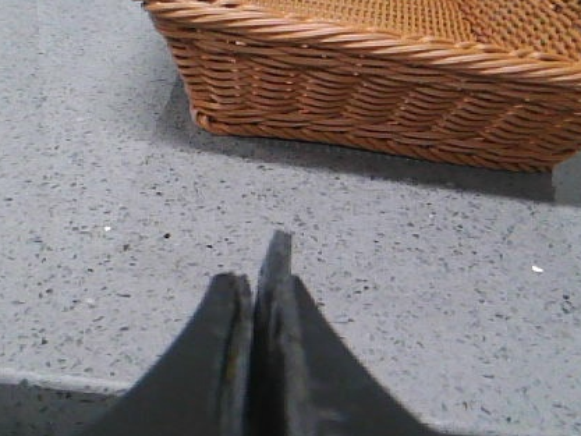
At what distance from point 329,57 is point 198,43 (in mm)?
52

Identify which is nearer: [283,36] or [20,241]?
[20,241]

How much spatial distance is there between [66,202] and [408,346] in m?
0.132

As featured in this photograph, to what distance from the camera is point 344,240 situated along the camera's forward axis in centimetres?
25.9

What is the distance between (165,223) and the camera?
25.0cm

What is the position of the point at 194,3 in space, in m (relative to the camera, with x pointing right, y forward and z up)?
(-0.036, 0.252, 0.081)

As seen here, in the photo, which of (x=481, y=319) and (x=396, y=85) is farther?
(x=396, y=85)

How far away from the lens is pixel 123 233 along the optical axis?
0.788 ft

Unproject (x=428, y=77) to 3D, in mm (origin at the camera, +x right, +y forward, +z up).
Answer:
(54, 268, 55)

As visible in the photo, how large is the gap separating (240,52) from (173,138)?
0.191 feet

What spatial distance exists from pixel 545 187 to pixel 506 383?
13.9 cm

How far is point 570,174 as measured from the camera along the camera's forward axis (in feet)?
1.104

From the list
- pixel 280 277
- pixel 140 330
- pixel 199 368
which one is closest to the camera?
pixel 199 368

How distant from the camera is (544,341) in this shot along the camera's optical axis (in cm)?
22.9

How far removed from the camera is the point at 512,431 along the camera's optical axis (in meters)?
0.197

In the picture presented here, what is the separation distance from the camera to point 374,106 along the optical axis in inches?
11.48

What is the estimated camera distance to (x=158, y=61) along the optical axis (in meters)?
0.377

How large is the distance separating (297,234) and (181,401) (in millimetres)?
183

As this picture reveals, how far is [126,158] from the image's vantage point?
284 mm

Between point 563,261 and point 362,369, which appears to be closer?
point 362,369

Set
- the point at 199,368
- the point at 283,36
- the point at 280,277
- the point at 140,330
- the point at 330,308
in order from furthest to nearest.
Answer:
the point at 283,36
the point at 330,308
the point at 140,330
the point at 280,277
the point at 199,368

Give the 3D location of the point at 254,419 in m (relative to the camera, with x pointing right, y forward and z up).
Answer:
(-0.005, 0.100, -0.029)

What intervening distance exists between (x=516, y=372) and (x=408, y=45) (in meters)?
0.122
